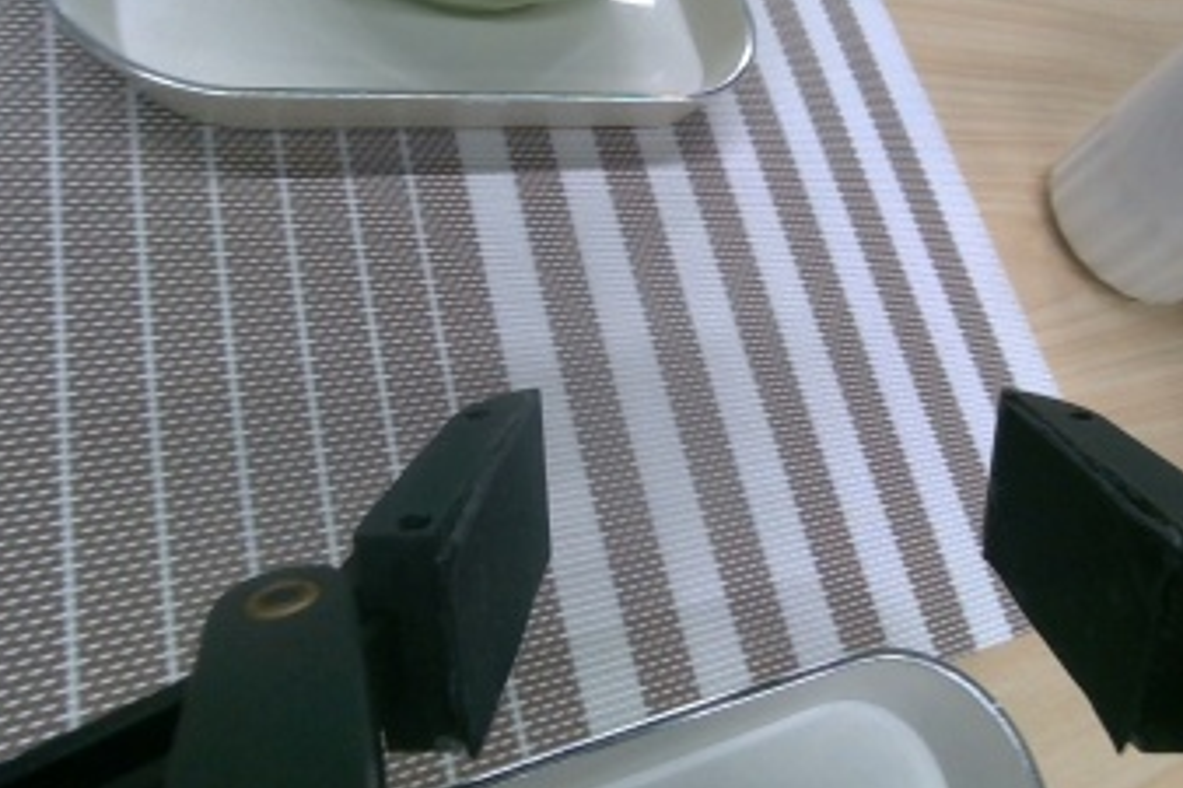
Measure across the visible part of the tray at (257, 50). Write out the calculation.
True span: about 14.0 cm
Edges: (96, 52), (750, 52)
Apparent span = 750 - 96 = 654 px
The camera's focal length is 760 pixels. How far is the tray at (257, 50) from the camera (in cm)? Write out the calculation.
Distance = focal length * true span / apparent span = 760 * 14.0 / 654 = 16.3 cm
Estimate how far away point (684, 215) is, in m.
0.192
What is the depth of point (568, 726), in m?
0.139
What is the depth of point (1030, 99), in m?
0.266
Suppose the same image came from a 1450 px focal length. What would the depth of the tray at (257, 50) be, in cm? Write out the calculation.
Distance = focal length * true span / apparent span = 1450 * 14.0 / 654 = 31.0 cm
